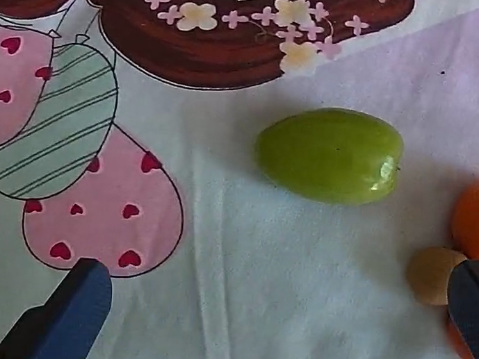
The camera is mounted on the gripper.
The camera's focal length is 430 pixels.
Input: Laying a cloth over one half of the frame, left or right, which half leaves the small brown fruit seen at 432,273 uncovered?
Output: left
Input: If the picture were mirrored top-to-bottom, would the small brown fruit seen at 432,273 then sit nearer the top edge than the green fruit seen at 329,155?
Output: yes
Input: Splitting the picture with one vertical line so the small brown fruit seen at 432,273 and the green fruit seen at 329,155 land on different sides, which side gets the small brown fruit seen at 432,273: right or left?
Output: right
